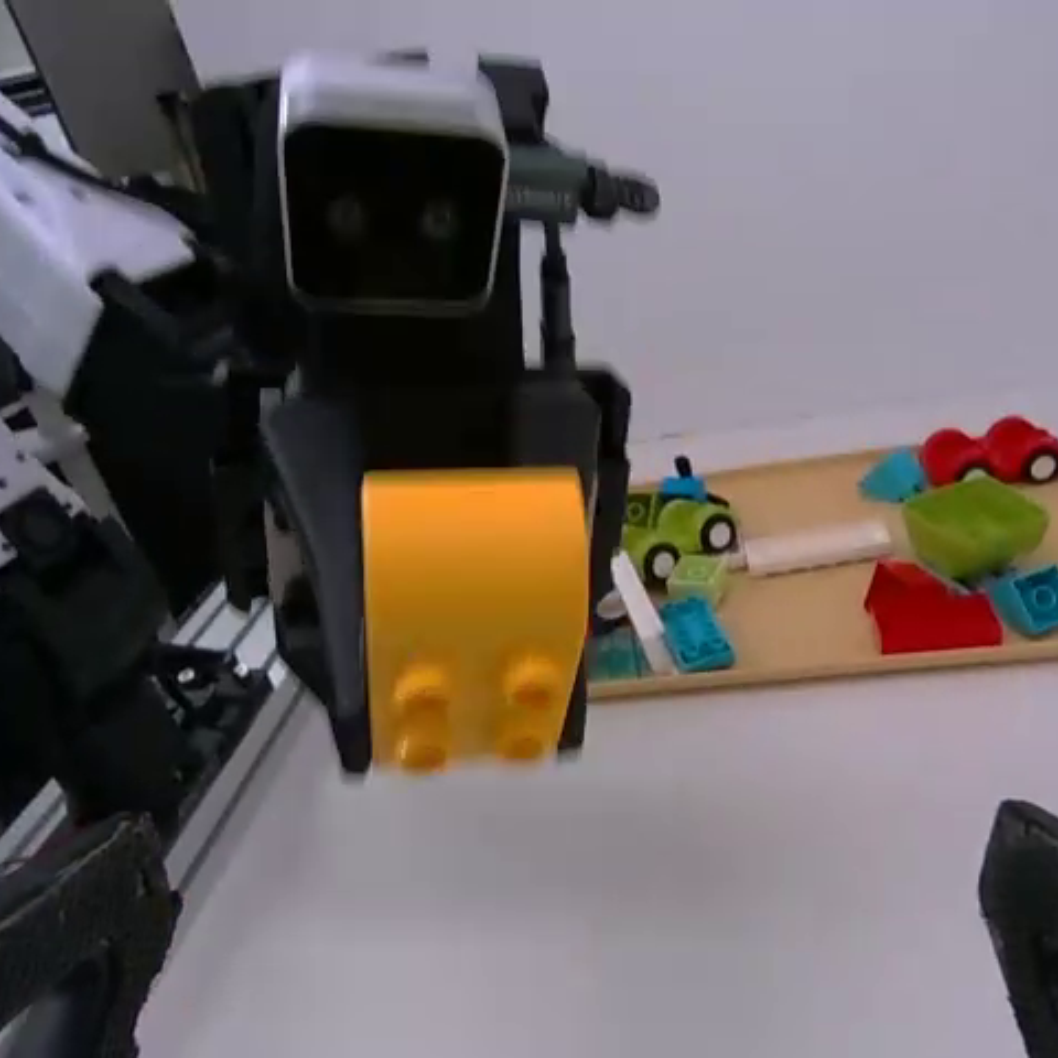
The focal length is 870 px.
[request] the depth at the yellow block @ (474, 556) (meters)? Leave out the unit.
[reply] 0.119
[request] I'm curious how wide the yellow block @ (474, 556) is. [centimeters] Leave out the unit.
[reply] 3.1
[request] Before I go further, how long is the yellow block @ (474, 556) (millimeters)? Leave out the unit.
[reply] 44
